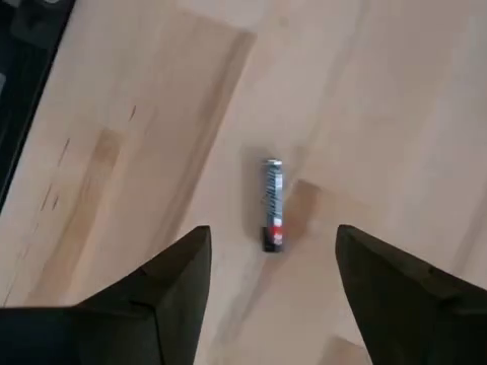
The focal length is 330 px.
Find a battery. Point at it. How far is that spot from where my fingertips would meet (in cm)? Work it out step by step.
Where the fingertips would meet: pixel (278, 240), depth ≈ 10.9 cm
Battery: pixel (272, 231), depth ≈ 15.6 cm
Ahead = object depth - fingertip depth = 15.6 - 10.9 = 4.7 cm
Right of the fingertips ≈ 0.2 cm
Down from the fingertips ≈ 0.4 cm
Straight-line distance = sqrt(ahead^2 + right^2 + down^2) = sqrt(4.7^2 + 0.2^2 + 0.4^2) = 4.7 cm
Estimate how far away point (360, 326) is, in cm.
8.9
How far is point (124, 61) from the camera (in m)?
0.17
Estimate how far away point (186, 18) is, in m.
0.16
